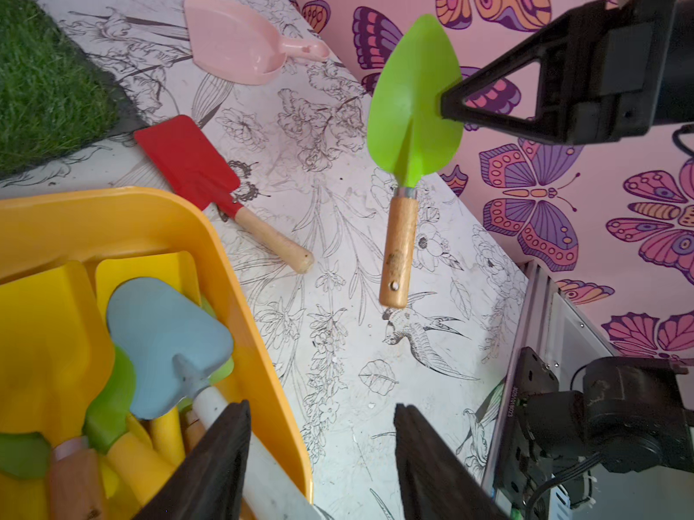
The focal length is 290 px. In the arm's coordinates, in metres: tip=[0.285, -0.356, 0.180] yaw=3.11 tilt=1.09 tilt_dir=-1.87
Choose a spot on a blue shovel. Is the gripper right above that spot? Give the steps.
Blue shovel: pixel (165, 343)
Spot straight below the gripper: (225, 437)
Error right in the picture ≈ -0.056 m
Error up in the picture ≈ 0.052 m
Picture right, in the arm's axes = (cos(yaw), sin(yaw)) = (cos(3.11), sin(3.11)) = (-1.000, 0.032)
Picture up, in the arm's axes = (-sin(yaw), cos(yaw)) = (-0.032, -1.000)
Move = error right × picture right + error up × picture up = -0.056 × (-1.000, 0.032) + 0.052 × (-0.032, -1.000) = (0.054, -0.054) m
Target = tip + move = (0.285, -0.356) + (0.054, -0.054) = (0.339, -0.410) m
Length of the move = √(0.054² + (-0.054)²) = 0.076 m
Lined up (within 0.02 m)? 0.076 ≥ 0.02, so no
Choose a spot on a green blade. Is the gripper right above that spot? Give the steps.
Green blade: pixel (111, 395)
Spot straight below the gripper: (225, 437)
Error right in the picture ≈ -0.077 m
Error up in the picture ≈ 0.019 m
Picture right, in the arm's axes = (cos(yaw), sin(yaw)) = (cos(3.11), sin(3.11)) = (-1.000, 0.032)
Picture up, in the arm's axes = (-sin(yaw), cos(yaw)) = (-0.032, -1.000)
Move = error right × picture right + error up × picture up = -0.077 × (-1.000, 0.032) + 0.019 × (-0.032, -1.000) = (0.076, -0.021) m
Target = tip + move = (0.285, -0.356) + (0.076, -0.021) = (0.361, -0.377) m
Length of the move = √(0.076² + (-0.021)²) = 0.079 m
Lined up (within 0.02 m)? 0.079 ≥ 0.02, so no
